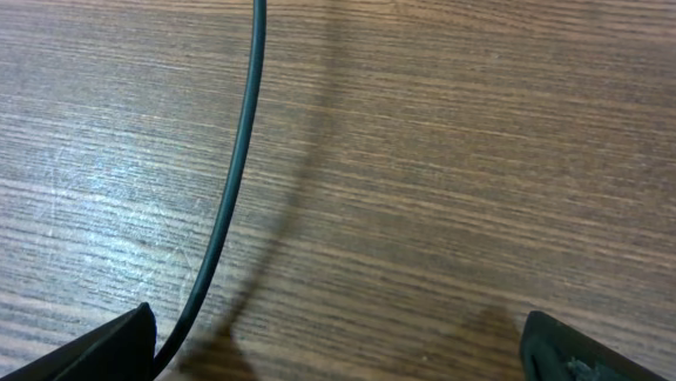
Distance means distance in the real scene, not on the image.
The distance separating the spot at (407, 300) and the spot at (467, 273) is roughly 1.9 centimetres.
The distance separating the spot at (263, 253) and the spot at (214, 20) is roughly 9.9 centimetres.
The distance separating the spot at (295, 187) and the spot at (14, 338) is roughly 9.2 centimetres.
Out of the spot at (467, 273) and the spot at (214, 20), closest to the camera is the spot at (467, 273).
